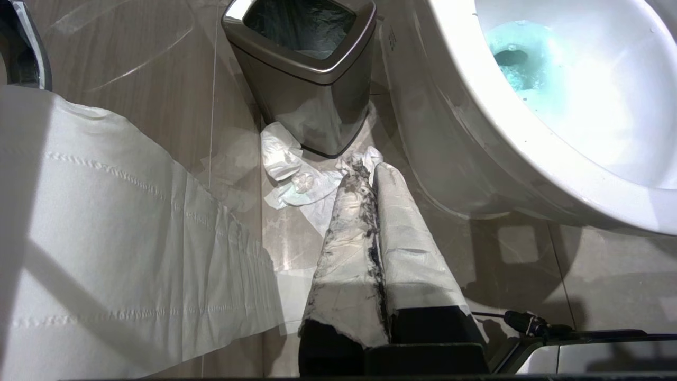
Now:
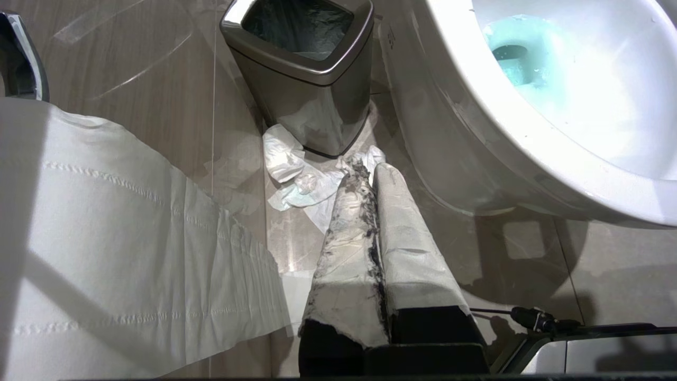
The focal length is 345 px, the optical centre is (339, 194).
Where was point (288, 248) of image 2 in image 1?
[283, 247]
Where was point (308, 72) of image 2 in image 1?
[308, 71]
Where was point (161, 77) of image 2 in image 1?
[161, 71]
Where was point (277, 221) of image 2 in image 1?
[273, 220]
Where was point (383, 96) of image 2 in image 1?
[382, 97]
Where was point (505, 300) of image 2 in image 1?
[498, 304]
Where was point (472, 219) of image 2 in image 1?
[467, 222]
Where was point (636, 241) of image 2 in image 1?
[628, 248]
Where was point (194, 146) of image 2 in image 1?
[192, 142]
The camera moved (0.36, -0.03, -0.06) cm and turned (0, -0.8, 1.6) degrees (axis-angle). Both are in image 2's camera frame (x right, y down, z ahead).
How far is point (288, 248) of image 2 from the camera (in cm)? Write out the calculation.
In image 1: (283, 247)
Lens distortion: small
Without the rotation = (283, 247) rotated by (0, 0.8, -1.6) degrees = (289, 248)
Parallax in x = 289 - 288 = 1 px, too small to triangulate
Depth by eye ≈ 74.5 cm
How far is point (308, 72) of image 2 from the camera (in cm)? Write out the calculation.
In image 1: (308, 71)
Lens distortion: small
Without the rotation = (308, 71) rotated by (0, 0.8, -1.6) degrees = (309, 72)
Parallax in x = 309 - 308 = 1 px, too small to triangulate
Depth by eye ≈ 52.1 cm
